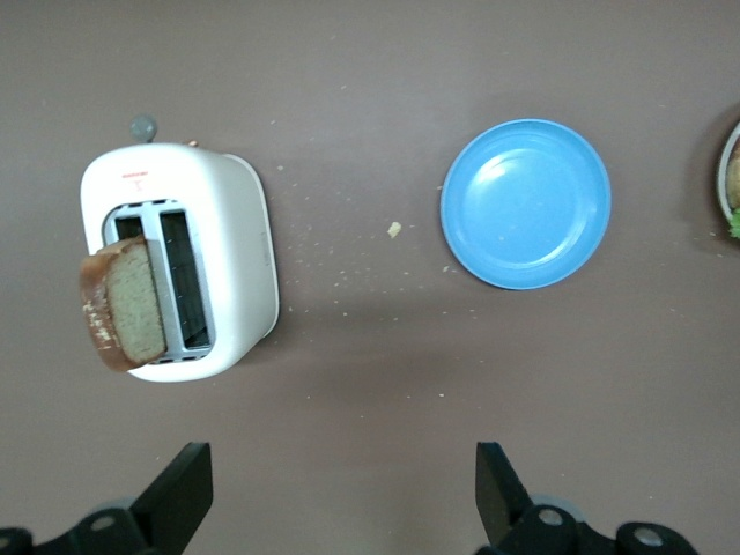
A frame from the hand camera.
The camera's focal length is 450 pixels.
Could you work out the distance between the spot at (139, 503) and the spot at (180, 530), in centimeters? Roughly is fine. Best guess: 2 cm.
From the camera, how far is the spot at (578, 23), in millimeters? The camera is 514 mm from the spot at (578, 23).
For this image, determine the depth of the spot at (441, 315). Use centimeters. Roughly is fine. The depth is 57 cm.
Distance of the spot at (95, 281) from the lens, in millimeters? About 336 mm from the camera.
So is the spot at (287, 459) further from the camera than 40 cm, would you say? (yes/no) yes
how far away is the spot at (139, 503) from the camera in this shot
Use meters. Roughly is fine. It's roughly 0.12 m from the lens.
